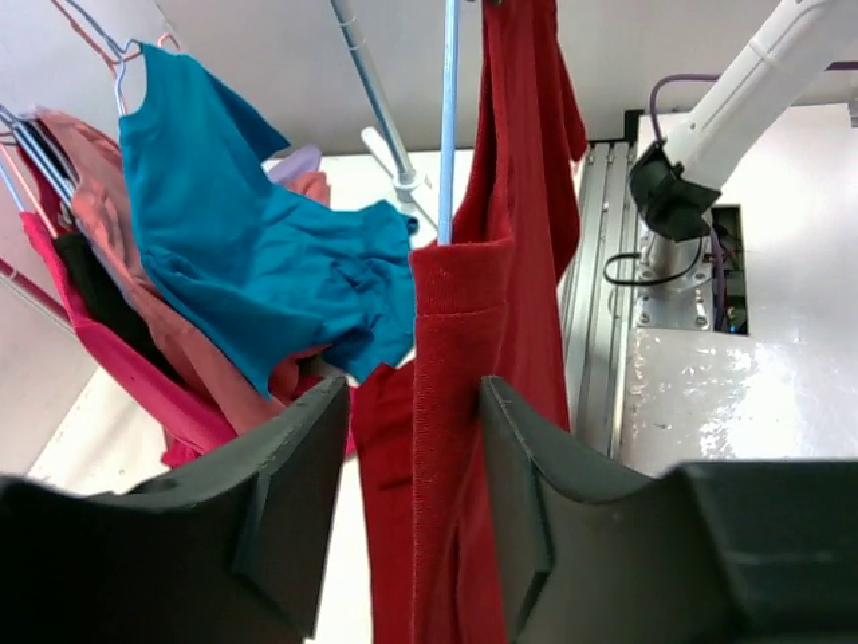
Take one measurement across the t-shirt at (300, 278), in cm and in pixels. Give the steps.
Actual size ≈ 37.3 cm
Opposite edges: (121, 149), (403, 353)
Apparent size = √((403 − 121)² + (353 − 149)²) = 348 px
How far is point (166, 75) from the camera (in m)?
0.593
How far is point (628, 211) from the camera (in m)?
0.725
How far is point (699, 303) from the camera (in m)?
0.605
